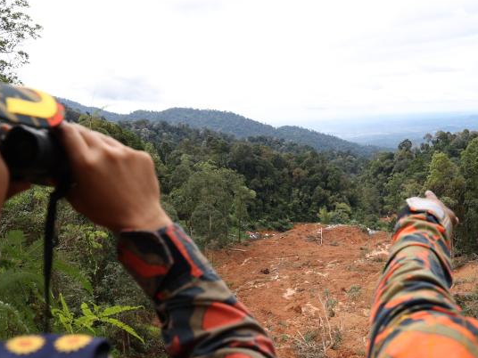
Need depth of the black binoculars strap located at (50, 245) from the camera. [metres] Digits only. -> 0.747
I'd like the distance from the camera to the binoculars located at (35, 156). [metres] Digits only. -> 0.708
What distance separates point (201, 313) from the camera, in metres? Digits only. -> 0.720
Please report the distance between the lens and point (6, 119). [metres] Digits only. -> 0.708
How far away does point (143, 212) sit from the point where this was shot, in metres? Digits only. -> 0.728
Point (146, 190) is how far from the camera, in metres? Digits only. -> 0.733
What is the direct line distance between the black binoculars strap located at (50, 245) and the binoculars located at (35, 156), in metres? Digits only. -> 0.132
